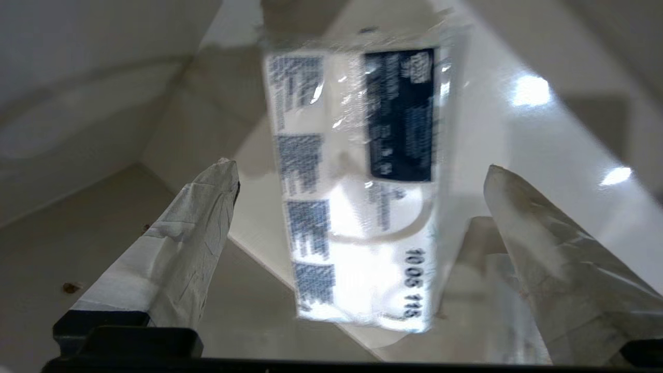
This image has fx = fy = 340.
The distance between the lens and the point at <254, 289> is 27.3 cm.
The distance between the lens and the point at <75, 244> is 20.6 cm.
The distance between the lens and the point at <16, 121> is 13.3 cm.
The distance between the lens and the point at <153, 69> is 19.1 cm.
